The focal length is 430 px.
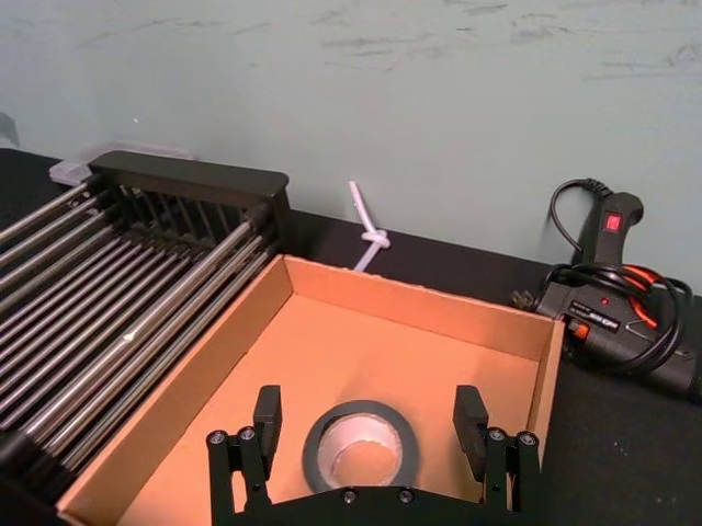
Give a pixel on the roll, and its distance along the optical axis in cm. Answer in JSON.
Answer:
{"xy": [360, 446], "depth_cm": 24.8}

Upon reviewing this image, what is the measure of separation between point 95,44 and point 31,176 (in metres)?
0.282

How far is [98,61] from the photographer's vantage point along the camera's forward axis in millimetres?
465

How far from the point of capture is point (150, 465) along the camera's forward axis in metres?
0.249

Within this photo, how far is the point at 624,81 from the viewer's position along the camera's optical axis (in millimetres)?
252

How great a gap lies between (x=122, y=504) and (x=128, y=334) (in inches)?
3.70

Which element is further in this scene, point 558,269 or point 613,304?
point 558,269

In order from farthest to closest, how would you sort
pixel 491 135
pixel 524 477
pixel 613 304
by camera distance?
pixel 491 135, pixel 613 304, pixel 524 477

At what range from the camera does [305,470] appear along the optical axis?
216 millimetres

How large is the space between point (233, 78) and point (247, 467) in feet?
1.147

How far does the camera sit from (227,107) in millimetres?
415

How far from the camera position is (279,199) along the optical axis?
1.024 ft

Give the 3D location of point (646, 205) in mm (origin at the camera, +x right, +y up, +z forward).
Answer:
(200, 43, 291)

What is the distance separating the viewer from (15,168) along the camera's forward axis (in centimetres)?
65.3

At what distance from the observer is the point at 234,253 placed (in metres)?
0.302

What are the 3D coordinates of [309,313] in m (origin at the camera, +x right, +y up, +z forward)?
(-0.034, -0.035, 0.335)

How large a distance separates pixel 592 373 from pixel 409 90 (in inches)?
9.06
